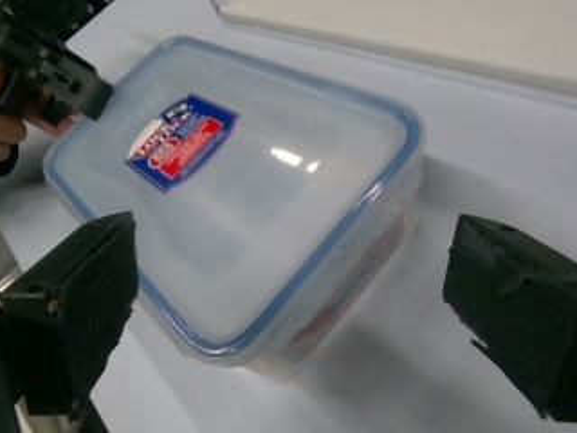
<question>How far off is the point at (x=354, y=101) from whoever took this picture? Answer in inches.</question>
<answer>6.5 in</answer>
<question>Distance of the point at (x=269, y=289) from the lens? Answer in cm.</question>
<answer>13.4 cm</answer>
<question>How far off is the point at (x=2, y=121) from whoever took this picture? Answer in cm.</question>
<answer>27.2 cm</answer>
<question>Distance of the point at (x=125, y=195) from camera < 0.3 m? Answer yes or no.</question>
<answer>Yes</answer>
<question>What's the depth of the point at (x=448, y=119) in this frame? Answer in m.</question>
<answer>0.231 m</answer>
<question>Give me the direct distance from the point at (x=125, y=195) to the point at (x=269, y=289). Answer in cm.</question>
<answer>9.3 cm</answer>
